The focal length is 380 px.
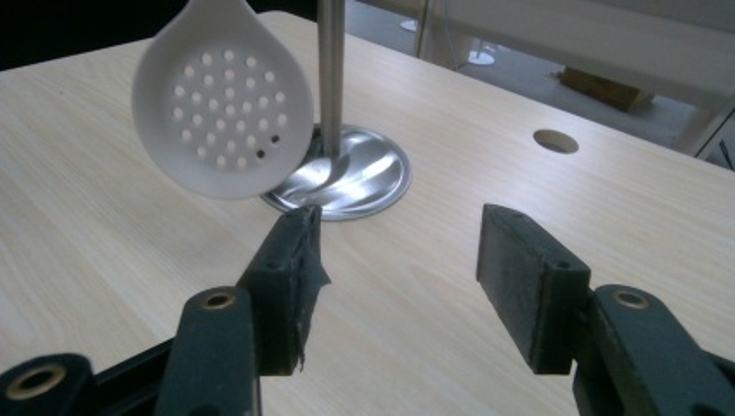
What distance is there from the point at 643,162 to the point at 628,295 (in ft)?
1.396

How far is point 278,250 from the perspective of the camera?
0.079 meters

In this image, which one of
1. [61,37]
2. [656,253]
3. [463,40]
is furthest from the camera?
[463,40]

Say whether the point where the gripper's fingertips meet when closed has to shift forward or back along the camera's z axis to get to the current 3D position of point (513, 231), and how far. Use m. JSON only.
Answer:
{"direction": "back", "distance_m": 0.027}

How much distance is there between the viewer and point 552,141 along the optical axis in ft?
1.420

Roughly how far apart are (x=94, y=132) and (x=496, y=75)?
2.120 metres

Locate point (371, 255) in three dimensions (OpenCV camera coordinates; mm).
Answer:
(4, 36, 283)

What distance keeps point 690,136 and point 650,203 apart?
58.93 inches

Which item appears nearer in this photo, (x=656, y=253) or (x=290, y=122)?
(x=290, y=122)

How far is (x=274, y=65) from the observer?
0.721 feet

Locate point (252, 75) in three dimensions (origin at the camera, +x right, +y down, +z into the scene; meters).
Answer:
(-0.068, -0.078, 0.223)

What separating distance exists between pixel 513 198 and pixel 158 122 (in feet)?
0.947

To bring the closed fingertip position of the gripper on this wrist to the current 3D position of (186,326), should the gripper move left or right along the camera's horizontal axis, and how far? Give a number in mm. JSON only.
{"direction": "left", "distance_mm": 38}

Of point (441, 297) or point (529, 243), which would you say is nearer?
point (529, 243)

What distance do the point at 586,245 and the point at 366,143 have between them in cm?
21.2

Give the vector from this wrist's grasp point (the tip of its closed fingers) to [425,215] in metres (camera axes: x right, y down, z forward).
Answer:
(0.041, 0.000, 0.206)

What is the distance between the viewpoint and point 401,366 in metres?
0.224

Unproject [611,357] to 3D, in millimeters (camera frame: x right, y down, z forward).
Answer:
(39, 24, 60)

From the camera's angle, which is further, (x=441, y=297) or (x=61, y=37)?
(x=61, y=37)

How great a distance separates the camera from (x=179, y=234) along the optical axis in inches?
11.14

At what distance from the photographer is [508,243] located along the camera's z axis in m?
0.087

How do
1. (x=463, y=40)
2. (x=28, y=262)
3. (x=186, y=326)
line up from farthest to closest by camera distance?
(x=463, y=40) → (x=28, y=262) → (x=186, y=326)

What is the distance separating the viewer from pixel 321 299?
25.2cm

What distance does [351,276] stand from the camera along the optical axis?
26.8cm

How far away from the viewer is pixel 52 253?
26.2cm

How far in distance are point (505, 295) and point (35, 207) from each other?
35.6cm

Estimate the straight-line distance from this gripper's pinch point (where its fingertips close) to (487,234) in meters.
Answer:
0.026
